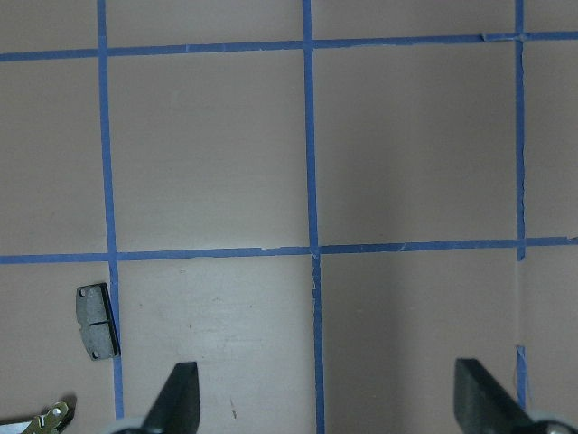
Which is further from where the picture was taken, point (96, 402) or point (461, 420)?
point (96, 402)

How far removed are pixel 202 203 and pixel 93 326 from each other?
193mm

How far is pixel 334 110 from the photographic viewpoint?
0.49 m

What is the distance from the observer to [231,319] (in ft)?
1.64

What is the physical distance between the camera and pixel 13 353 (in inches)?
19.81

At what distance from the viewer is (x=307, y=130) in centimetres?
49.1

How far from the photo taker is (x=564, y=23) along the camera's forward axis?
48.3 cm

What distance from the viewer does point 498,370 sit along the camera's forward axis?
500 millimetres

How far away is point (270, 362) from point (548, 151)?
0.41m

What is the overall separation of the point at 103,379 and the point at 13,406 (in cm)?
11.6

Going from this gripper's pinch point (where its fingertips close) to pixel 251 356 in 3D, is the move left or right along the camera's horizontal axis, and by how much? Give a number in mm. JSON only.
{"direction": "left", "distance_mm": 60}

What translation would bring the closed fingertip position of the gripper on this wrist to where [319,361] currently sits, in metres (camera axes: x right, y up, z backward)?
(0.021, -0.113, -0.341)

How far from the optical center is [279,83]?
0.49 metres

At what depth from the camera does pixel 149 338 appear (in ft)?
1.65

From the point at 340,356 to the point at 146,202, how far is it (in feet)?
0.96

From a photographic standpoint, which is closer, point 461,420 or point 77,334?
point 461,420

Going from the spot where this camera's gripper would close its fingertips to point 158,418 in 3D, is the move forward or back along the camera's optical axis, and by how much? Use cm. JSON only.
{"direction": "back", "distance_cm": 4.9}

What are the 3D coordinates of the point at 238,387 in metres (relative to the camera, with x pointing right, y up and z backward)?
(-0.063, -0.202, -0.503)

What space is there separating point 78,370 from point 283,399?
249mm

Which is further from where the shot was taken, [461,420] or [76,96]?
[76,96]

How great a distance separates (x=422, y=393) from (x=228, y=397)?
9.13 inches

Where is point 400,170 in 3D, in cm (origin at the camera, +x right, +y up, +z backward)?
(12.8, 5.7, -49.2)

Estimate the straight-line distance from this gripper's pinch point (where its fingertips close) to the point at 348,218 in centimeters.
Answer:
34.3

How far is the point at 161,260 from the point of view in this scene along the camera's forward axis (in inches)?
19.60

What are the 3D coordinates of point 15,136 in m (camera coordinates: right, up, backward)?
(-0.326, 0.098, -0.494)
